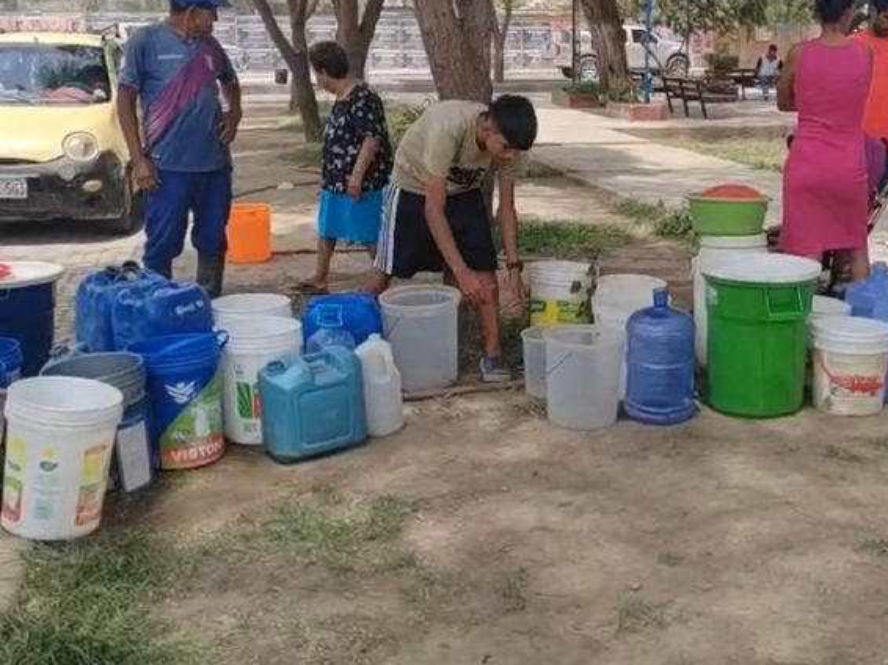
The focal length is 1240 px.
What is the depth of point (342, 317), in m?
5.05
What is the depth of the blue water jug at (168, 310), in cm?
459.4
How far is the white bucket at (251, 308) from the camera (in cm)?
509.0
